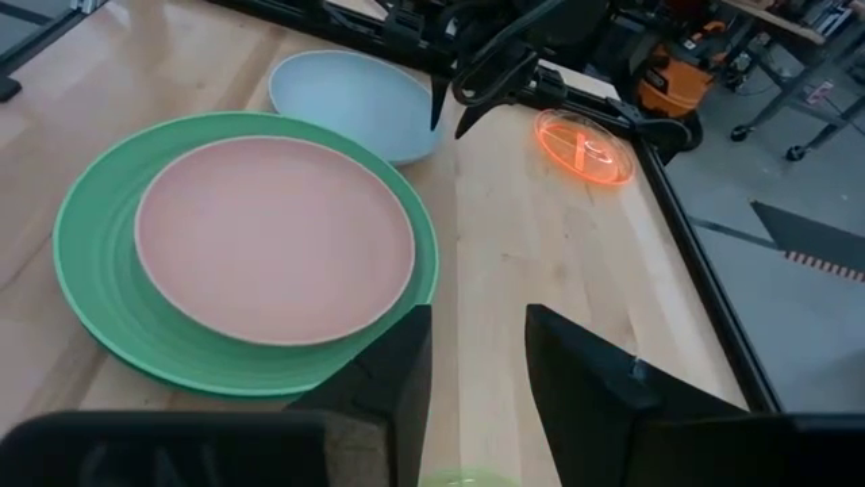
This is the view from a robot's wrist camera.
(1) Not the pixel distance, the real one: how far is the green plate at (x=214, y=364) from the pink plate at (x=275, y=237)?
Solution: about 112 mm
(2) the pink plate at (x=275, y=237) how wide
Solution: about 183 mm
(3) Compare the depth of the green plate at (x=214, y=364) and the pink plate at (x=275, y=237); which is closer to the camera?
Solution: the green plate
